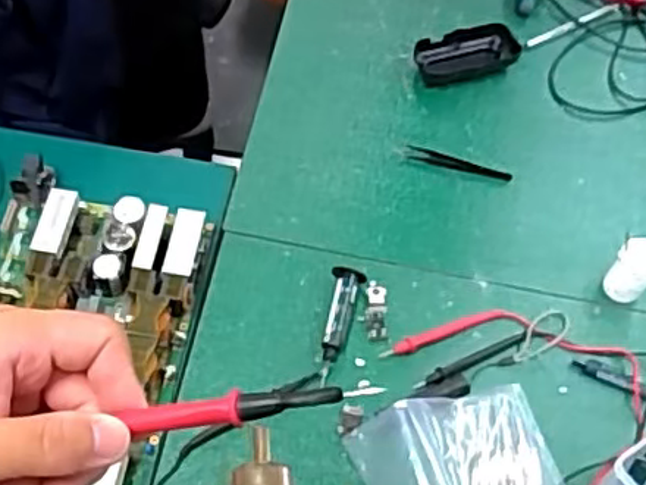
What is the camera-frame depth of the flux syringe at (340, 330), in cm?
77.1
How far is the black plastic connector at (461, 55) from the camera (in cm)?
92.6
